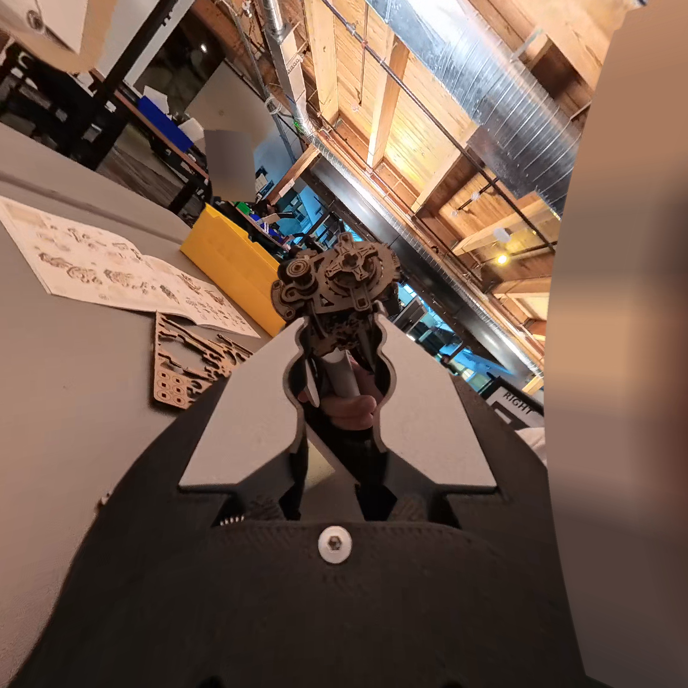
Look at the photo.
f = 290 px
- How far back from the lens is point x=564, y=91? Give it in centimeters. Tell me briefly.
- Measured from the camera, point x=564, y=91 is 253.9 cm away.
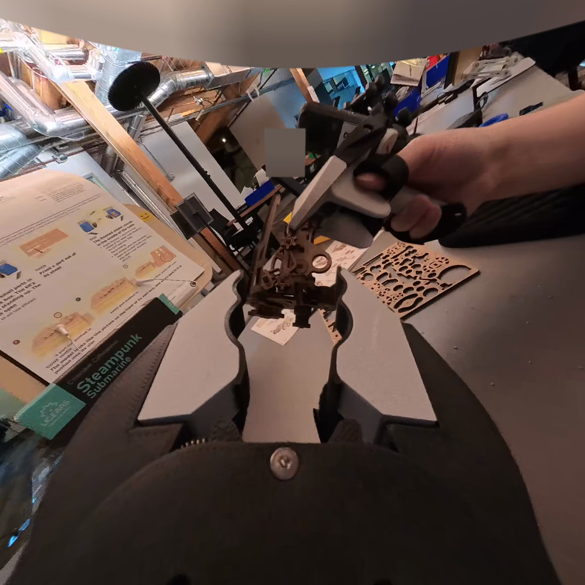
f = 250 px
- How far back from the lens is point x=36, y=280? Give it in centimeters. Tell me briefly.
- Measured from the camera, point x=36, y=280 is 37.1 cm away.
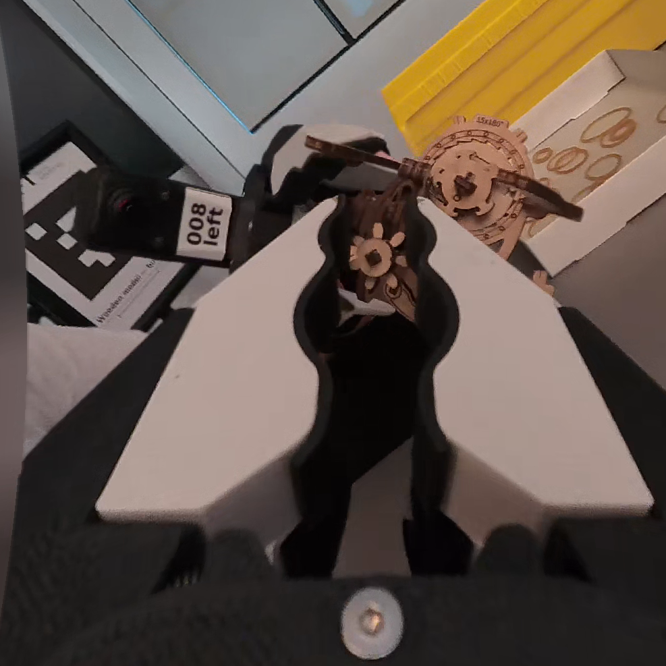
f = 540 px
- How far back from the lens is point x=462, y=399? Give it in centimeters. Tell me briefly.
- Measured from the camera, point x=462, y=399 is 7.9 cm away.
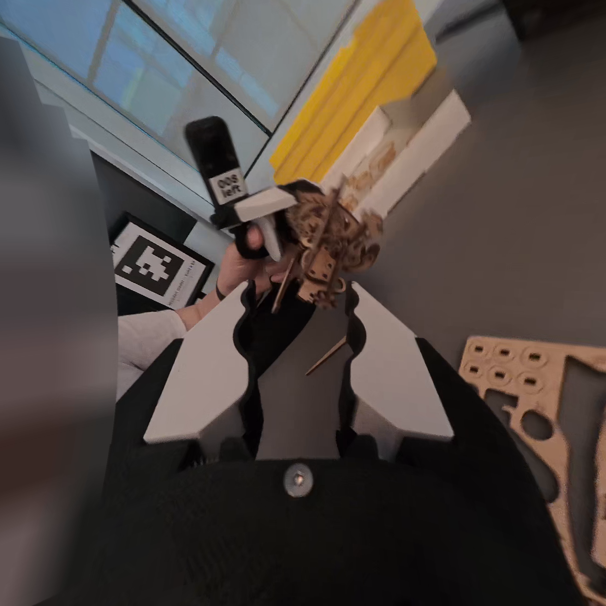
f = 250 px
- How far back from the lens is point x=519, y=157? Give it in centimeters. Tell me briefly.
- Measured from the camera, point x=519, y=157 is 18.7 cm away.
